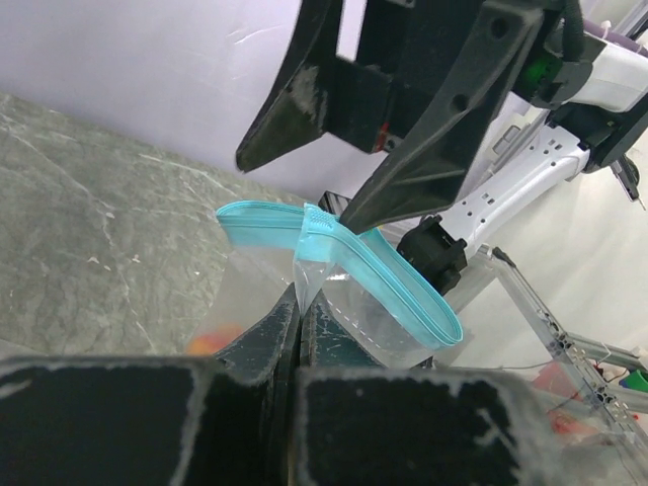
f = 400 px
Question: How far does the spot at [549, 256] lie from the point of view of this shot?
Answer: Maybe 50.6 in.

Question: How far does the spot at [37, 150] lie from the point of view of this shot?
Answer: Maybe 18.9 in.

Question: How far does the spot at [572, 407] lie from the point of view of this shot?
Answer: Maybe 30.0 in.

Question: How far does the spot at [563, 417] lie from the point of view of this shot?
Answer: Maybe 30.4 in.

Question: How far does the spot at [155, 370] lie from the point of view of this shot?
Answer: Maybe 1.4 in.

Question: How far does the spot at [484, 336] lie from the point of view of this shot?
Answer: Maybe 47.1 in.

